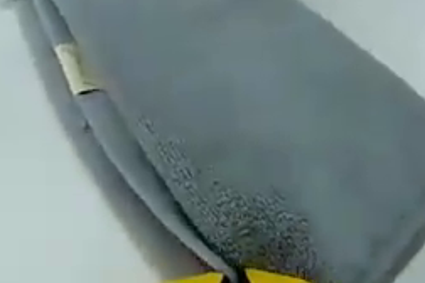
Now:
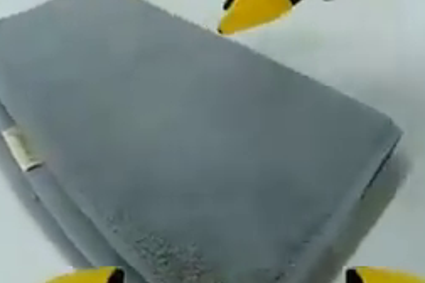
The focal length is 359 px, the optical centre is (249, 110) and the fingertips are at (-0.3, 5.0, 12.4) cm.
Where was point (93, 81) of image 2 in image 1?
[168, 17]
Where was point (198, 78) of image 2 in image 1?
[273, 39]
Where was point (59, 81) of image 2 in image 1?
[130, 8]
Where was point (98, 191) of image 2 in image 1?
[167, 130]
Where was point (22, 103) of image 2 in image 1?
[85, 22]
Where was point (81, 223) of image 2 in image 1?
[139, 162]
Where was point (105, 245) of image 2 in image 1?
[166, 197]
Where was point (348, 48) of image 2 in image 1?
[408, 56]
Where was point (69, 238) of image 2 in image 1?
[122, 175]
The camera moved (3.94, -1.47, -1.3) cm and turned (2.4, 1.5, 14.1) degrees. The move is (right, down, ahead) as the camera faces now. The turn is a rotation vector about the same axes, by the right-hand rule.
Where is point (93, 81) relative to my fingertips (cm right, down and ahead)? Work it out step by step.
Same point in image 1: (168, 17)
Lens distortion: too large to triangulate
Estimated depth ≈ 22.6 cm
Right of the camera ≈ -10.5 cm
Down from the camera ≈ -1.9 cm
From the fingertips = (right, down, depth) - fingertips = (-10.5, -1.9, 22.6) - (-0.3, 5.0, 12.4) = (-10.2, -6.9, 10.2) cm
Between the fingers? no
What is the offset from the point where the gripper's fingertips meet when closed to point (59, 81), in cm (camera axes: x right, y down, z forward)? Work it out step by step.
Same point in image 1: (130, 8)
Lens distortion: too large to triangulate
Estimated depth ≈ 22.2 cm
Right of the camera ≈ -13.0 cm
Down from the camera ≈ -2.0 cm
From the fingertips = (right, down, depth) - fingertips = (-13.0, -2.0, 22.2) - (-0.3, 5.0, 12.4) = (-12.7, -7.0, 9.8) cm
Between the fingers? no
